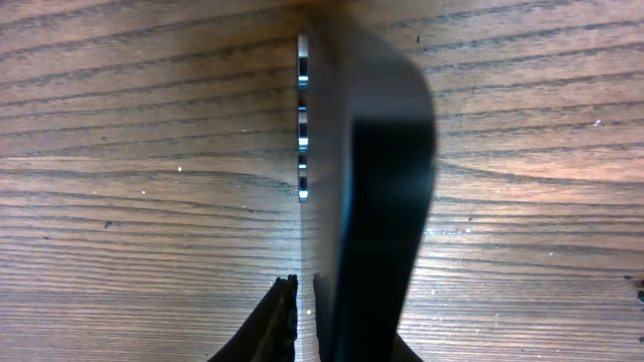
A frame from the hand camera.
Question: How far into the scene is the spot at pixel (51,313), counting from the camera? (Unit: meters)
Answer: 0.167 meters

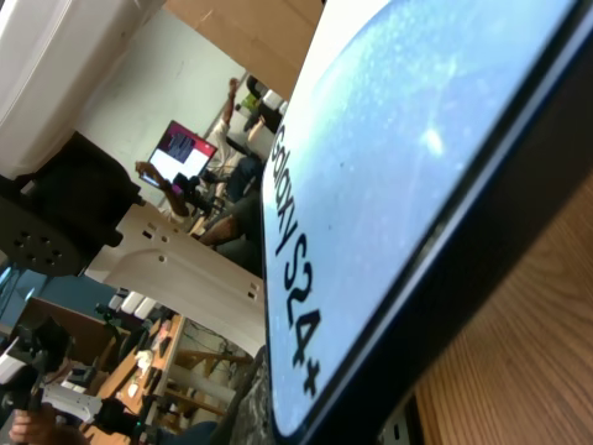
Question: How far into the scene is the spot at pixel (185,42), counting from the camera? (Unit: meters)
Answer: 3.770 meters

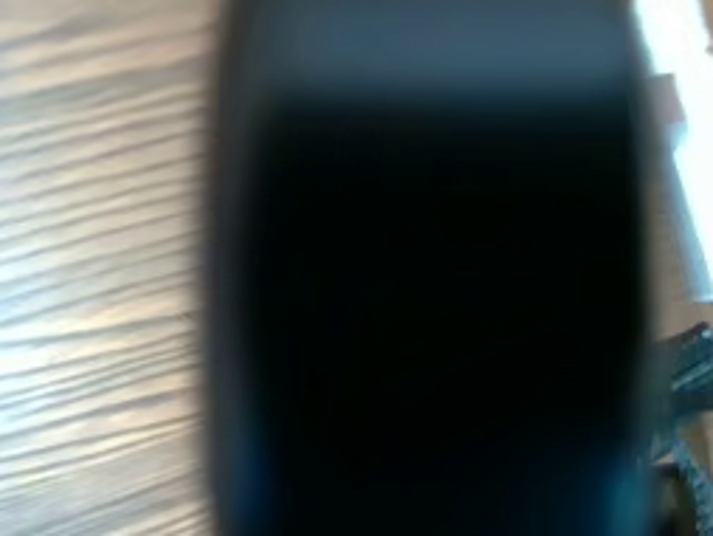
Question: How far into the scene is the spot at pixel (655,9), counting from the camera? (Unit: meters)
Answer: 0.584 meters

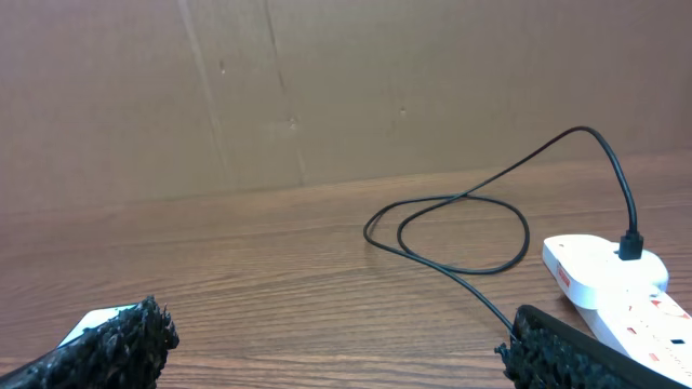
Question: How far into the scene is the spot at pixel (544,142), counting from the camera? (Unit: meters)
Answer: 0.577 meters

